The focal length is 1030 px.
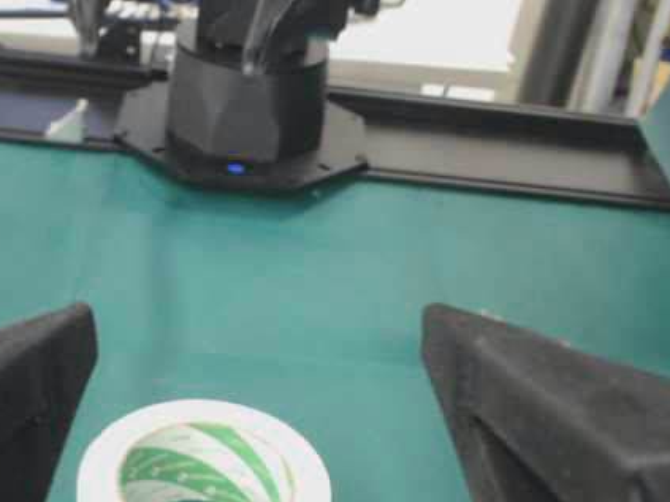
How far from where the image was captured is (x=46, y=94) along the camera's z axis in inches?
40.53

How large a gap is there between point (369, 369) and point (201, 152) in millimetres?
315

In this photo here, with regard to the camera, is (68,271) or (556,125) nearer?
(68,271)

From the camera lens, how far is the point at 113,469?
46.1 cm

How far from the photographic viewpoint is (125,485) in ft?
1.612

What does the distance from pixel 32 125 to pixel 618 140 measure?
0.600 metres

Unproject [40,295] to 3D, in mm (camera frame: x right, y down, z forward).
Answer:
(-201, 30, 693)

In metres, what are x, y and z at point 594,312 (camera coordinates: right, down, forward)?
(0.192, 0.046, 0.776)

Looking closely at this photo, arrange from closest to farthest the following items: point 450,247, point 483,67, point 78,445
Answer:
1. point 78,445
2. point 450,247
3. point 483,67

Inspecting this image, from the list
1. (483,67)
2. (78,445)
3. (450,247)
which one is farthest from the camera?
(483,67)

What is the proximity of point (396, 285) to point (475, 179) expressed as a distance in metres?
0.215

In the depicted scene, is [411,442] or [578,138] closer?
[411,442]

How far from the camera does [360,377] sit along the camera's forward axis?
660 millimetres

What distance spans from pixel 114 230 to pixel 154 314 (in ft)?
0.398

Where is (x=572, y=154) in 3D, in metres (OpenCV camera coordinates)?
(0.239, -0.097, 1.060)

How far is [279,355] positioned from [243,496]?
0.158m

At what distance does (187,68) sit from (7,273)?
262 mm

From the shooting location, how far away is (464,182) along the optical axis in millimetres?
937

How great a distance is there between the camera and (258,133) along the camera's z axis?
894mm

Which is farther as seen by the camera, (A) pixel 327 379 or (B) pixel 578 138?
(B) pixel 578 138

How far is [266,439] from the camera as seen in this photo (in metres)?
0.498

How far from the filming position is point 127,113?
0.952m

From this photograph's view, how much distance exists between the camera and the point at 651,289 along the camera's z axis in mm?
821
